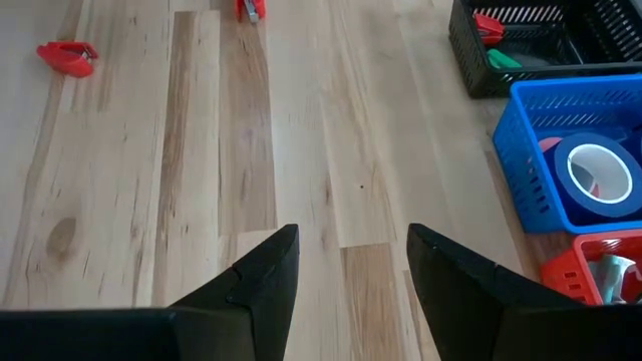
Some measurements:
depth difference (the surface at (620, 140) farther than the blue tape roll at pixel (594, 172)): 6.3 cm
